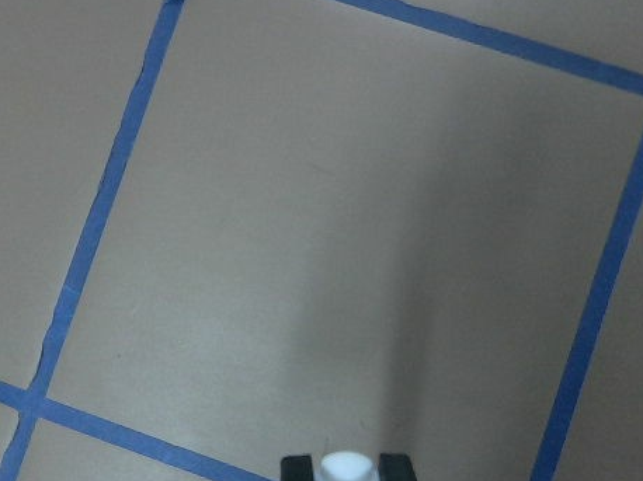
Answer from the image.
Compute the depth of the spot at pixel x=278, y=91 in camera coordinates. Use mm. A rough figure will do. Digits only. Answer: 321
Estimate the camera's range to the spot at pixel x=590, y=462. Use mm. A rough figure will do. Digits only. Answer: 306
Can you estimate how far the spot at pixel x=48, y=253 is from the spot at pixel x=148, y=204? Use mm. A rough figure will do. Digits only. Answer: 55
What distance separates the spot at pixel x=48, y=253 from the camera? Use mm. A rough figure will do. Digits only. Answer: 316
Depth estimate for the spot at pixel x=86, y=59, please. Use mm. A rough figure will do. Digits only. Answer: 323
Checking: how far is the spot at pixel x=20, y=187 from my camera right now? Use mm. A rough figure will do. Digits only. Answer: 319
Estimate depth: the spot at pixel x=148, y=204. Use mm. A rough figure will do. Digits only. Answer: 317
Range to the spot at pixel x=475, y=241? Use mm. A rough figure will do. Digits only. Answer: 314
